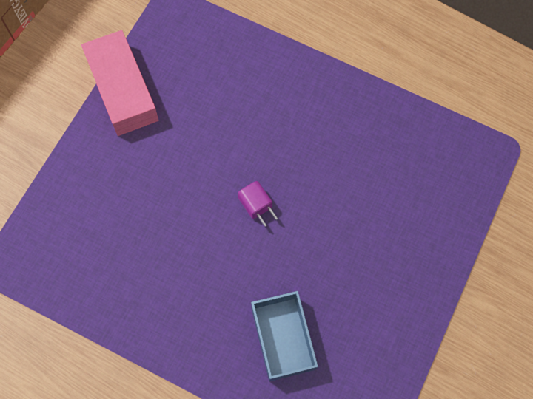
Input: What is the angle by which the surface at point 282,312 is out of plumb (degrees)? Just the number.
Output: 90
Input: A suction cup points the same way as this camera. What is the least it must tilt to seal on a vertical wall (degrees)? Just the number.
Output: 71
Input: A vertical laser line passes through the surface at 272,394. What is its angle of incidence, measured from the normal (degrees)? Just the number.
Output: 0
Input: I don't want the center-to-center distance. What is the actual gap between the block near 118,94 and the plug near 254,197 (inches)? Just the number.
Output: 5
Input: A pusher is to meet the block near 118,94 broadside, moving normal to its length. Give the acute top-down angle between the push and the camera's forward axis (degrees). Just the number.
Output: 67
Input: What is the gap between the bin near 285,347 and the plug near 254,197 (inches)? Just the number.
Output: 3
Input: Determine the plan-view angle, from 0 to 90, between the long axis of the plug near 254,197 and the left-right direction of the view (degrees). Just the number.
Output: 57
